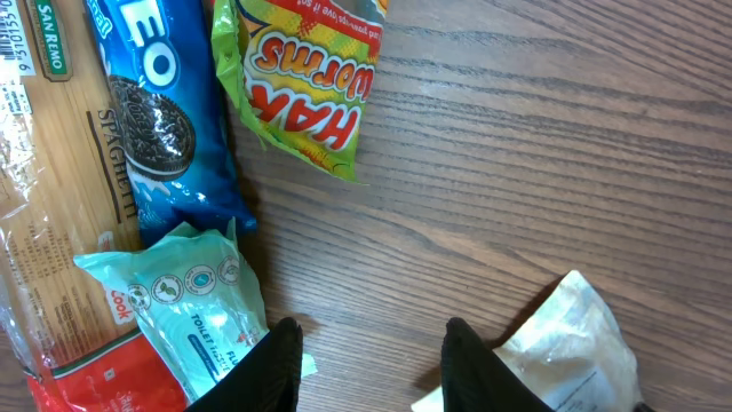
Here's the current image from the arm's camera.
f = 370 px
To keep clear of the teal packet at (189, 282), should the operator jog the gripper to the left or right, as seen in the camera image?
right
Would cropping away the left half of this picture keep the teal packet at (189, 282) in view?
no
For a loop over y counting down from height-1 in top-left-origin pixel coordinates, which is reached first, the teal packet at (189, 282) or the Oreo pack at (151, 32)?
the teal packet
